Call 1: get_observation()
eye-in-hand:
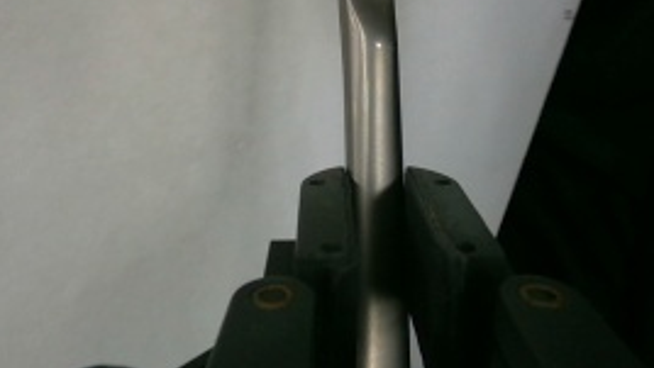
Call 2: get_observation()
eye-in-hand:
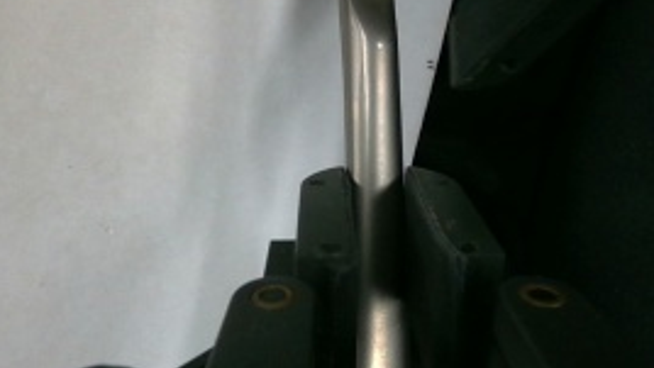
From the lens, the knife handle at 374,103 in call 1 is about 9.0 cm away.
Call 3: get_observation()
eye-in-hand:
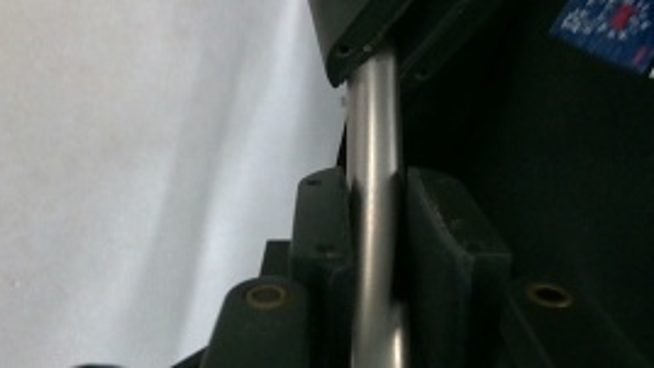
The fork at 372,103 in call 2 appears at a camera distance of 9.0 cm.
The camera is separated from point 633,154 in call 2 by 19.9 cm.
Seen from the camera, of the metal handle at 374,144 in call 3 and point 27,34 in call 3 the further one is point 27,34 in call 3.
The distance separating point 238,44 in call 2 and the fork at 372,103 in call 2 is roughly 7.2 cm.
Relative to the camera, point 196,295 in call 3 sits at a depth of 14.9 cm.
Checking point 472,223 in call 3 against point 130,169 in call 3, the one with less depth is point 472,223 in call 3.
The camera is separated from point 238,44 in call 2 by 14.9 cm.
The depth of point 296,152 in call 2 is 15.2 cm.
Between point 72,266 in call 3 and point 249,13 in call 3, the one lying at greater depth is point 249,13 in call 3.
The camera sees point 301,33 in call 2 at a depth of 15.3 cm.
